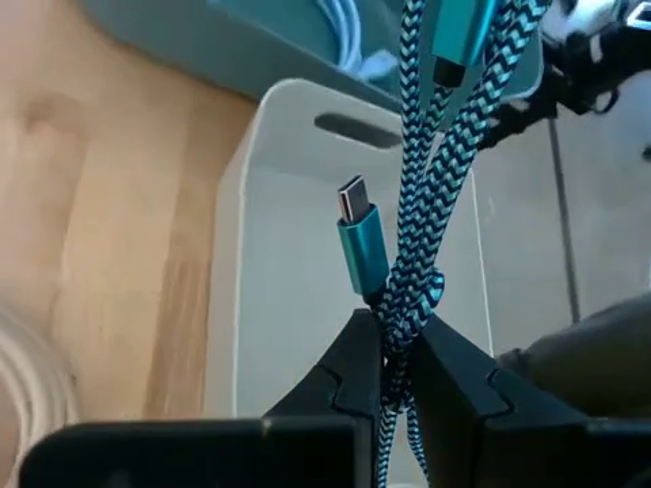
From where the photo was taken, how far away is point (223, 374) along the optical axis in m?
0.200

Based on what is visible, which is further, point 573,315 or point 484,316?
point 573,315

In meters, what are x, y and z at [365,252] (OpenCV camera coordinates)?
(0.009, 0.002, 0.094)

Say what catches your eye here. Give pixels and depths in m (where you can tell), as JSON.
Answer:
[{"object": "folded braided cable", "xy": [396, 326]}, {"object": "teal-and-black braided USB cable", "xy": [436, 161]}, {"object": "teal USB-C plug", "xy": [358, 222], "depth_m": 0.092}]

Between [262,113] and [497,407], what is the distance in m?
0.172

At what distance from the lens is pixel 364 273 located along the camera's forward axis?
0.095 metres

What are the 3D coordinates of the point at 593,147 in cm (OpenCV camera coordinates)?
(155.3, -56.3, 244.8)

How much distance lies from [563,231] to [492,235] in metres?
0.539

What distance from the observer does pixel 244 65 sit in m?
0.248

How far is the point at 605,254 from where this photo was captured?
2.198 meters

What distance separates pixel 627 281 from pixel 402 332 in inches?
105.63

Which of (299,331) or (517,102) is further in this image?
(517,102)

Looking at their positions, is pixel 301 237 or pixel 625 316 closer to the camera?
pixel 301 237

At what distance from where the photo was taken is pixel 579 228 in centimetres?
213.8

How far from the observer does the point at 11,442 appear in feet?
0.599

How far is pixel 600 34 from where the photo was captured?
0.489m

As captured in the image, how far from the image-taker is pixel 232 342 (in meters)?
0.192

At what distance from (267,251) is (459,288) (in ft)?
0.385
